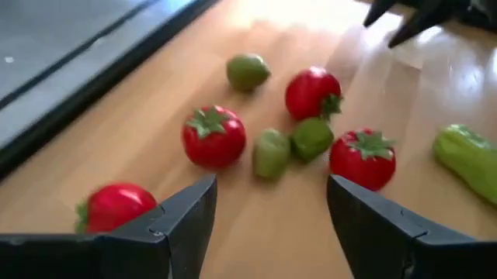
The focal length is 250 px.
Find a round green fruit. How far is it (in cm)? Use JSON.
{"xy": [247, 70], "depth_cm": 33.0}
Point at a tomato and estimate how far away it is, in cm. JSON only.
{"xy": [363, 152], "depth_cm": 24.3}
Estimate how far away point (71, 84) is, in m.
1.430
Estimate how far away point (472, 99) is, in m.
0.374
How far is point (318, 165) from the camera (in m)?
0.300
